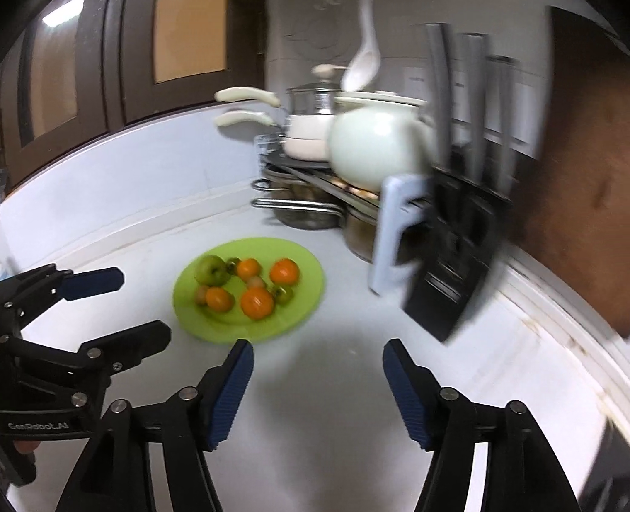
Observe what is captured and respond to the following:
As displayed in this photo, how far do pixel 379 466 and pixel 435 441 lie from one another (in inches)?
6.93

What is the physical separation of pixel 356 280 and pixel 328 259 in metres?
0.07

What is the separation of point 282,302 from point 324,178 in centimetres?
19.5

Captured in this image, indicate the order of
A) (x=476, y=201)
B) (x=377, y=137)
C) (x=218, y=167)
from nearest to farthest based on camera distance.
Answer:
1. (x=476, y=201)
2. (x=377, y=137)
3. (x=218, y=167)

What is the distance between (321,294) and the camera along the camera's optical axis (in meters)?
0.33

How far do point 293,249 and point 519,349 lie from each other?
0.39 metres

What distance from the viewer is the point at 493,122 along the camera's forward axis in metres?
0.13

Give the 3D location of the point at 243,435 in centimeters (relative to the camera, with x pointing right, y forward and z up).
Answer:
(-7.0, 19.4, -17.1)

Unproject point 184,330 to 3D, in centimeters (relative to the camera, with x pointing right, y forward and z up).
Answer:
(-17.4, 29.9, -9.6)

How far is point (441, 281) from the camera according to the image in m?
0.27

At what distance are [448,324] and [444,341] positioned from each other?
0.087ft

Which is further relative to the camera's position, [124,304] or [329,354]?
[124,304]

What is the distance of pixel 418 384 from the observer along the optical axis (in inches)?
3.00

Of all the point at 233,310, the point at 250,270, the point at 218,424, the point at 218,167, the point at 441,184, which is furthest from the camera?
the point at 218,167

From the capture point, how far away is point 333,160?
333 millimetres

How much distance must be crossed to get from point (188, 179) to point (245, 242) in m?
0.24

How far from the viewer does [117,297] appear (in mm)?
343

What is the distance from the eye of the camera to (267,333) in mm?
280

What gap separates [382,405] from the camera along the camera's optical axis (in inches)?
8.71

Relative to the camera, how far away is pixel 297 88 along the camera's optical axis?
1.322ft

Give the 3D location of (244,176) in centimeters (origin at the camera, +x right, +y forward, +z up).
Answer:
(-17.0, 58.3, 19.3)

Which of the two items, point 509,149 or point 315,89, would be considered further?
point 315,89
